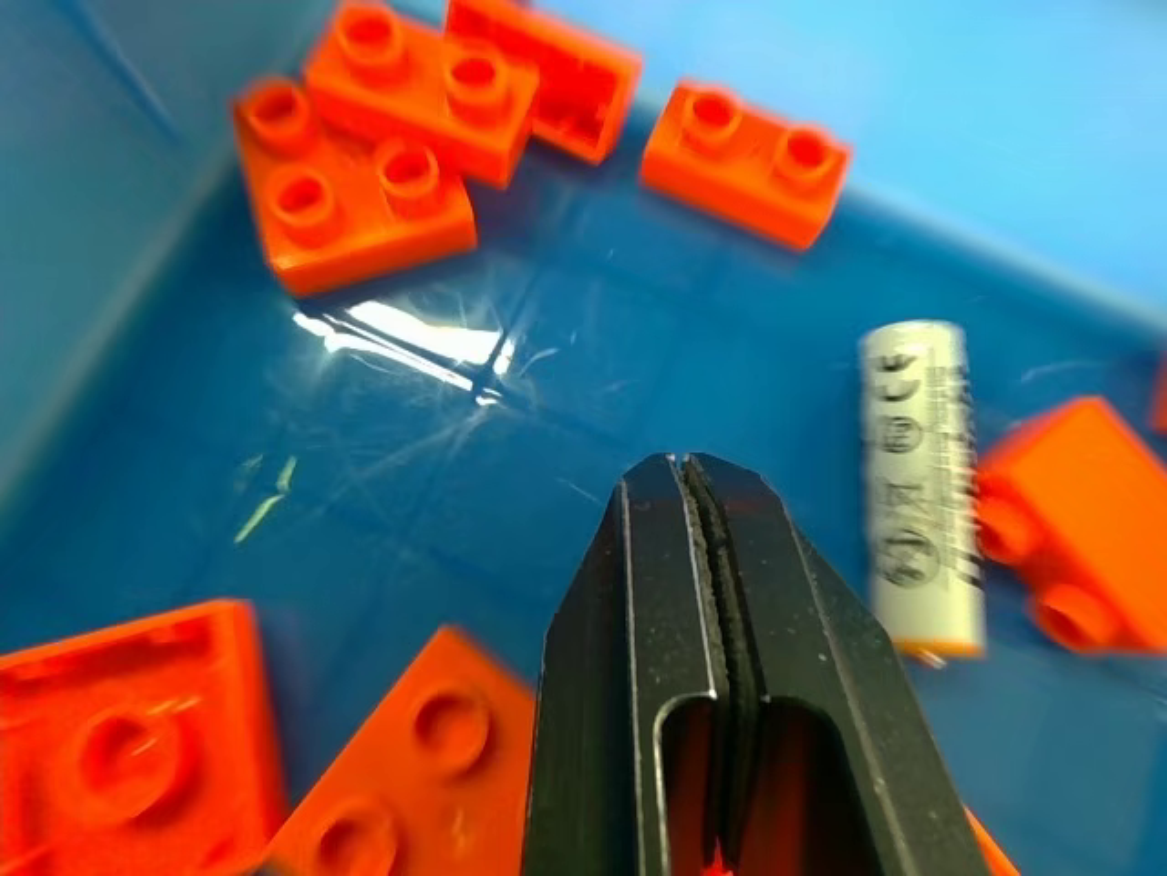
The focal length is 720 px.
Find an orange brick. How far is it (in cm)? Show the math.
Location: (1078, 522)
Opposite edges: (1071, 402), (1071, 648)
Span in pixels = 648 − 402 = 246 px
Physical span ≈ 3.7 cm
Depth = focal length × physical span / span in pixels = 720 × 3.7 / 246 = 10.8 cm
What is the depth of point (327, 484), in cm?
11.3
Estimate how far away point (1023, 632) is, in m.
0.113
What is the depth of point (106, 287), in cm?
11.3
